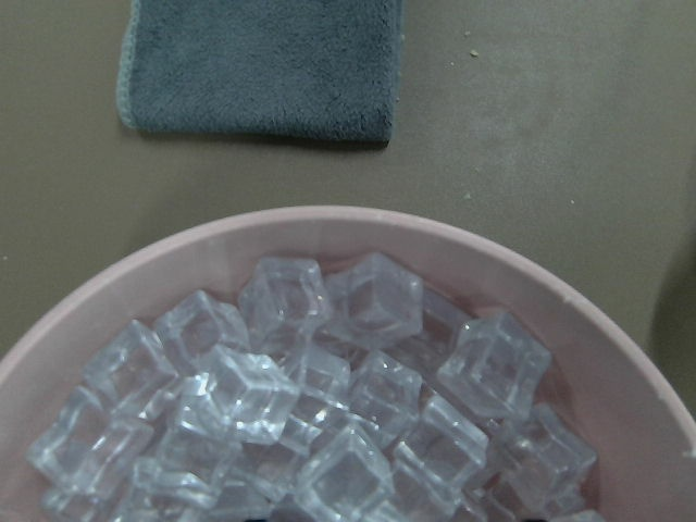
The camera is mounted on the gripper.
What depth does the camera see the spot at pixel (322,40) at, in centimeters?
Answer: 22.7 centimeters or so.
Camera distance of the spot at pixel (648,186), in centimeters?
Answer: Depth: 22.9 centimeters.
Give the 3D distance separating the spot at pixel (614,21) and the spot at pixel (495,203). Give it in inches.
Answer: ~4.2 inches
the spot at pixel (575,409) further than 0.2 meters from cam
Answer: No.
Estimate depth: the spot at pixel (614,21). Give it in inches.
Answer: Roughly 9.4 inches.
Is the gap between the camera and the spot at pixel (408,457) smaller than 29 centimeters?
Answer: Yes.
